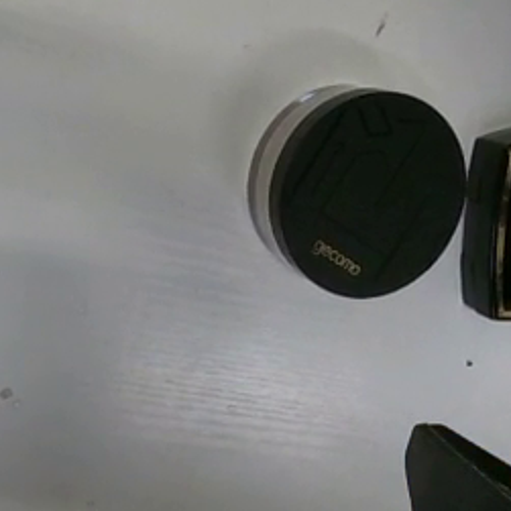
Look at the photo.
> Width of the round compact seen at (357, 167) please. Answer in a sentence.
Measured across, the round compact seen at (357, 167) comes to 2.6 inches.
